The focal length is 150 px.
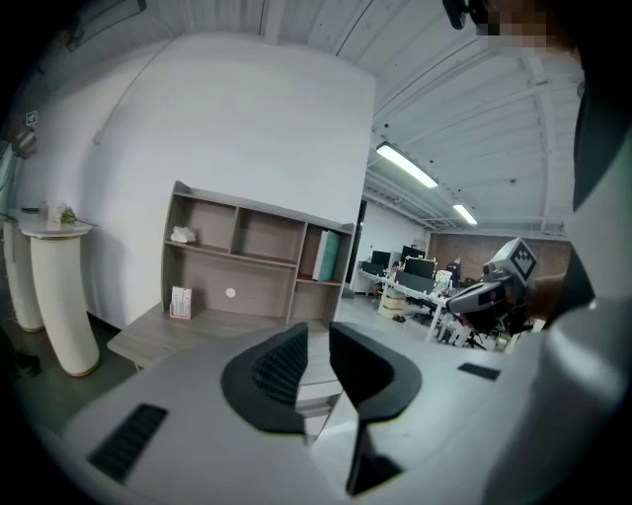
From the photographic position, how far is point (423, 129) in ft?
4.425

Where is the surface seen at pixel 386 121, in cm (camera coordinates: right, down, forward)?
(88.3, -168.0, 144.9)

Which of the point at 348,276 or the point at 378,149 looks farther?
the point at 348,276

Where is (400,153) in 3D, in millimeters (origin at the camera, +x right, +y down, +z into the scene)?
(1001, -1199, 1477)

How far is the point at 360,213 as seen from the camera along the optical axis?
384.7cm

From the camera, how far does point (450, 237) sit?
414.9 centimetres

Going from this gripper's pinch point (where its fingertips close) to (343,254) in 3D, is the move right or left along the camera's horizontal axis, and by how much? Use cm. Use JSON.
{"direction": "right", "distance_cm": 12.9}

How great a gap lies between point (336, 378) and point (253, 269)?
0.621 m

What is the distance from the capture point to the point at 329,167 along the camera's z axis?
31.89 inches

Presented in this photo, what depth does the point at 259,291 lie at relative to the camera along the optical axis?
75.9 cm

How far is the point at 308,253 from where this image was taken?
2.734ft

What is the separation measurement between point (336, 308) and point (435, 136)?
2.434m

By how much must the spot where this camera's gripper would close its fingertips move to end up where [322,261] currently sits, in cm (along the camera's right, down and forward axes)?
(1.3, -0.4, 59.7)

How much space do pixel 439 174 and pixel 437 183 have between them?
2.113 ft

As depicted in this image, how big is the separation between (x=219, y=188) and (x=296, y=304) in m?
0.754

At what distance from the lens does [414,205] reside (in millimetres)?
3696

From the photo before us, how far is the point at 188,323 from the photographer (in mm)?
499

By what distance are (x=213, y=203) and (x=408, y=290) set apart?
2888 millimetres

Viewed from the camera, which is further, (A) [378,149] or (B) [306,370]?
(A) [378,149]

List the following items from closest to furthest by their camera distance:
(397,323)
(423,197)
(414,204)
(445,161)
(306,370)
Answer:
(306,370)
(445,161)
(397,323)
(423,197)
(414,204)

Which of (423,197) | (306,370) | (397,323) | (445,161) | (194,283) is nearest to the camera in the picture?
(306,370)

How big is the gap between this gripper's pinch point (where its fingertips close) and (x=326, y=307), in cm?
82.0

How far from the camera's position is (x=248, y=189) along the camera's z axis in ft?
2.231

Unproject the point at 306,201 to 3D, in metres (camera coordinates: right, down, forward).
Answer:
(-0.062, -0.274, 0.786)

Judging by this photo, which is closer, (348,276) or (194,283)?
(194,283)

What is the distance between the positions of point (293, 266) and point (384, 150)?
1776mm

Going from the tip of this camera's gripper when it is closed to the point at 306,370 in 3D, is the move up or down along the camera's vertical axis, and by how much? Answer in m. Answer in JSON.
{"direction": "down", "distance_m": 0.383}
